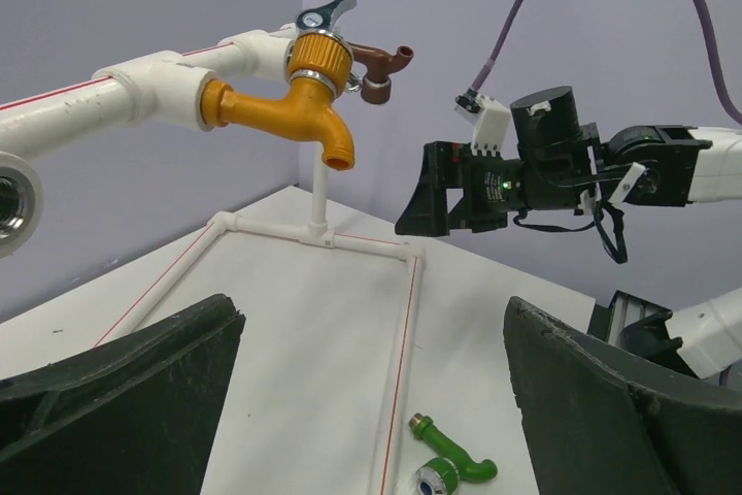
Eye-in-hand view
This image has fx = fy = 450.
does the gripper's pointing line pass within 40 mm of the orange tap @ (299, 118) no
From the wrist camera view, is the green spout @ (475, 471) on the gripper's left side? no
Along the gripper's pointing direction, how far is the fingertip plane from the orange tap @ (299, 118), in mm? The orange tap @ (299, 118): 148 mm.
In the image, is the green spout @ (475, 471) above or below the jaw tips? The green spout @ (475, 471) appears below the jaw tips in the image.
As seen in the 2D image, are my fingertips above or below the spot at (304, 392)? The fingertips appear above the spot at (304, 392) in the 2D image.
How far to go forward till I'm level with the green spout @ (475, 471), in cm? 3.6 cm or so.
